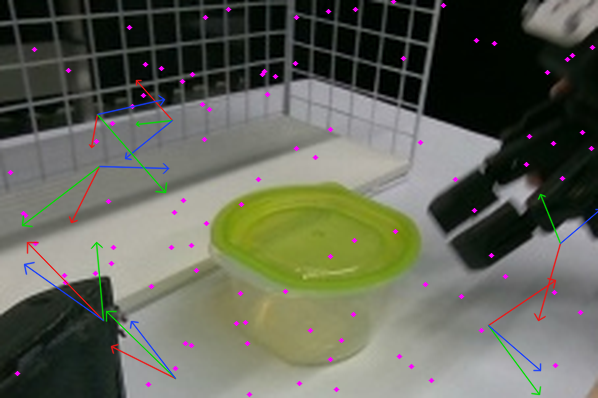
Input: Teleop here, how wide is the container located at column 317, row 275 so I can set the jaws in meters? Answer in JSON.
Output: {"answer_m": 0.093}
